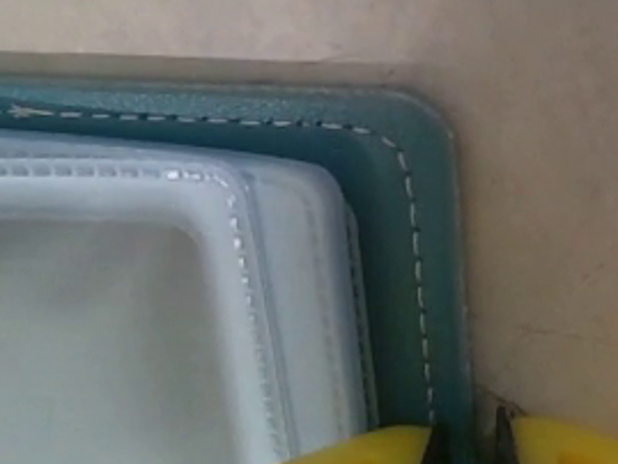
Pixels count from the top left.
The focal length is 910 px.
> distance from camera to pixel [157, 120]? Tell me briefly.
Looking through the camera, pixel [157, 120] is about 8.7 cm away.
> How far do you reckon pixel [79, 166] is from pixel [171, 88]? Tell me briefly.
The Euclidean distance from pixel [79, 166] to pixel [171, 88] measures 1.1 cm.
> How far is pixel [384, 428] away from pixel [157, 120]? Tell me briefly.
Pixel [384, 428] and pixel [157, 120] are 3.6 cm apart.
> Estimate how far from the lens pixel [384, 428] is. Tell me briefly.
Seen from the camera, pixel [384, 428] lies at a depth of 8.8 cm.
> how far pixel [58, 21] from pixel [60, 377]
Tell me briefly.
The estimated distance from pixel [60, 377] to pixel [58, 21] is 3.8 cm.
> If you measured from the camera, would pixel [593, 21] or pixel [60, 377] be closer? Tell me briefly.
Looking at pixel [593, 21] and pixel [60, 377], the camera sits closer to pixel [593, 21].
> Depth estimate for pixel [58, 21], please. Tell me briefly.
Along the camera's viewing axis, pixel [58, 21] is 8.7 cm out.
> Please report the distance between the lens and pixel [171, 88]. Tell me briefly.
The distance between the lens and pixel [171, 88] is 8.6 cm.
